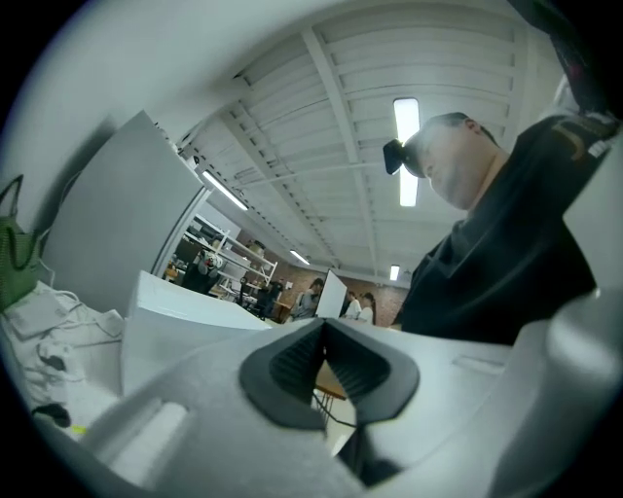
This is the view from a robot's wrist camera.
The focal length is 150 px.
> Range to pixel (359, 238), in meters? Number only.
3.500
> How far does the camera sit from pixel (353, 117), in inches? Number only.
48.7
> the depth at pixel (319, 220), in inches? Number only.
133.2
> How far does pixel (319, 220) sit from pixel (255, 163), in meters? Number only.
1.829
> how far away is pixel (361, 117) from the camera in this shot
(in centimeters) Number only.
120.8
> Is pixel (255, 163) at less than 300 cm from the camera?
yep
